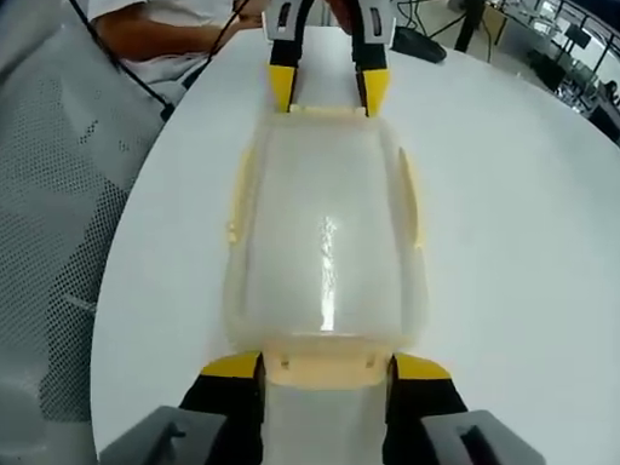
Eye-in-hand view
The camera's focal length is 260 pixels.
(1) Give an estimate of the distance between the spot at (156,211) and the spot at (277,61).
a: 14.8 cm b: 3.8 cm c: 7.5 cm
Solution: a
(2) please estimate depth for the spot at (379,179)
a: 9.7 cm b: 17.5 cm
Solution: b
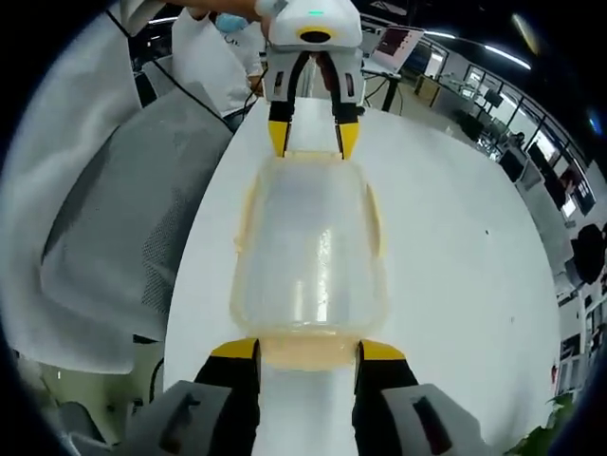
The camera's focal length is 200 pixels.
(3) Give an estimate of the distance between the spot at (458,129) and the spot at (173,98).
a: 479.3 cm b: 794.5 cm
Solution: a
(4) please estimate depth for the spot at (285,250)
a: 6.3 cm b: 11.0 cm c: 19.3 cm
Solution: c
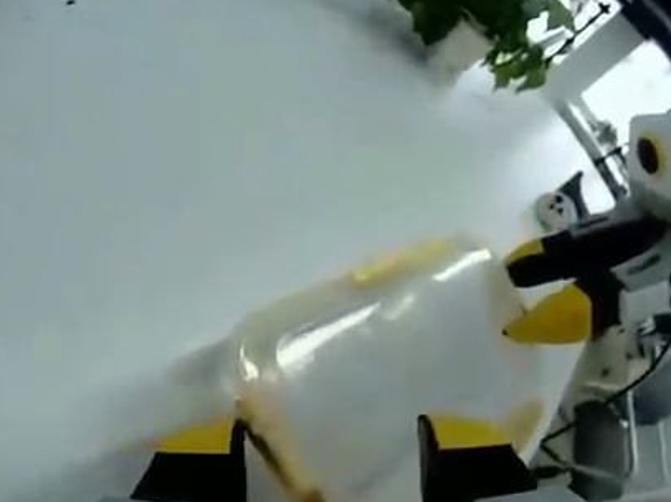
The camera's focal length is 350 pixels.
(5) Give an estimate of the distance between the spot at (108,327) and the spot at (496,205).
a: 42.7 cm b: 60.0 cm
Solution: a
(6) please estimate depth for the spot at (141,55)
a: 54.3 cm b: 22.8 cm c: 35.2 cm d: 14.8 cm
Solution: b
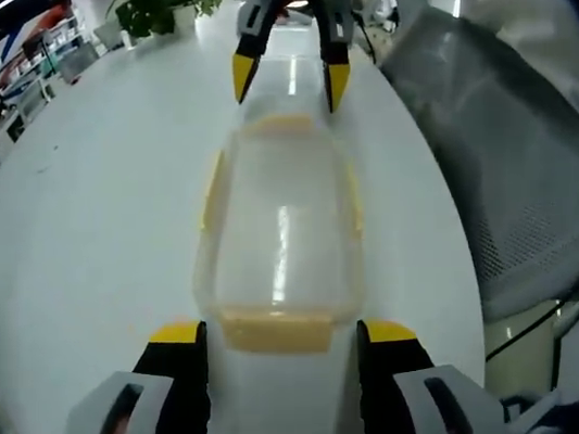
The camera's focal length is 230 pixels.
(7) Give an estimate of the distance between the spot at (340,235) and the spot at (302,250).
a: 1.8 cm b: 5.2 cm c: 1.0 cm d: 3.0 cm
Solution: d
(8) please estimate depth for the spot at (293,323)
a: 27.7 cm b: 13.2 cm
Solution: b
